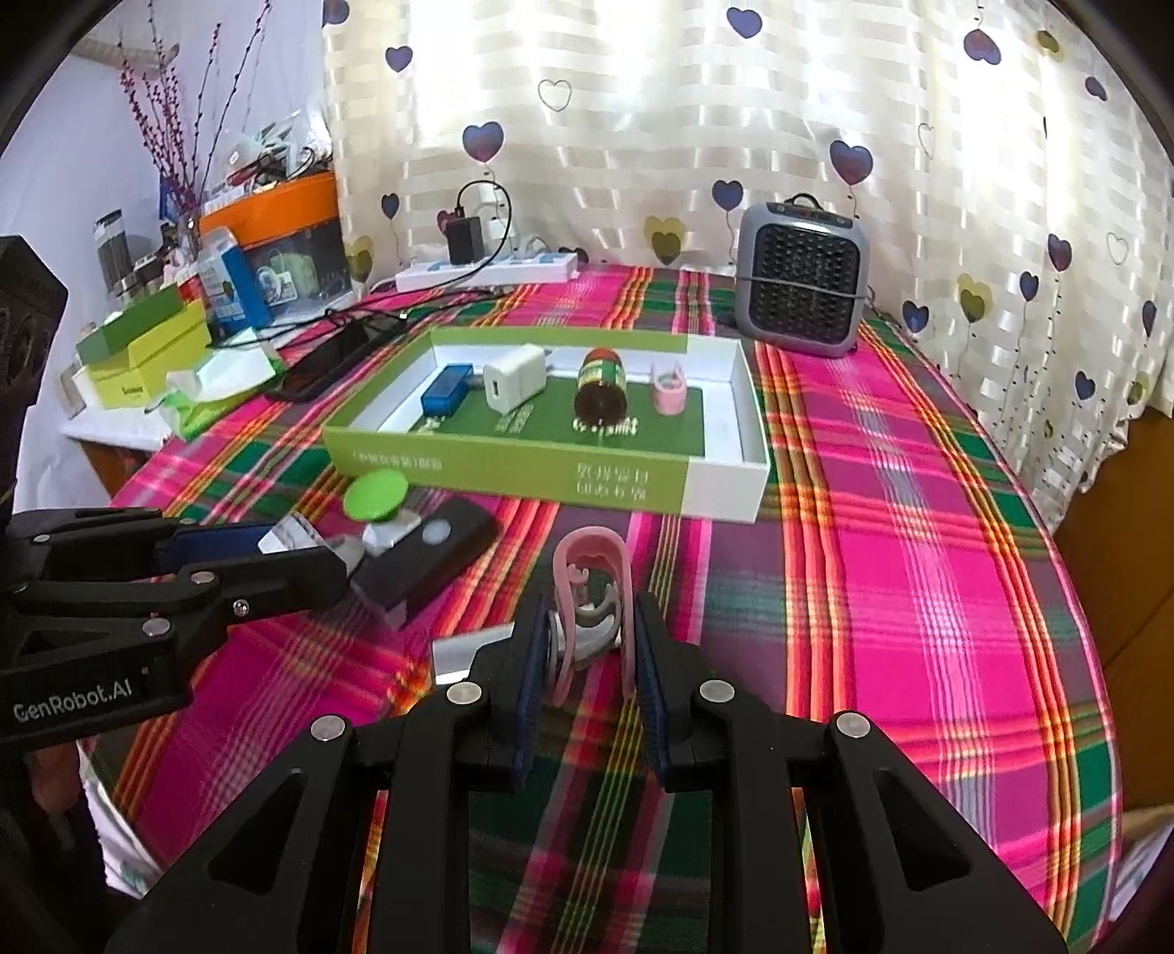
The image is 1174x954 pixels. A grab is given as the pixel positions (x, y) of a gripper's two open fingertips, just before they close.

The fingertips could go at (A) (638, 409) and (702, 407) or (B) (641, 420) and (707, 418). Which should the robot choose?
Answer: A

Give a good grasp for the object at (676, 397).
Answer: [[636, 393], [699, 397]]

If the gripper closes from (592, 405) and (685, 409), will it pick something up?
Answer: No

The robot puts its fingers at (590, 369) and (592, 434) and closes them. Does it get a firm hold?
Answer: Yes

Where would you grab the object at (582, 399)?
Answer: [[564, 397], [640, 398]]

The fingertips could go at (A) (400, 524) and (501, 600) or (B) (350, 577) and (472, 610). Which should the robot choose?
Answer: B

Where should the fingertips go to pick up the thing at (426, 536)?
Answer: [[354, 625], [498, 517]]

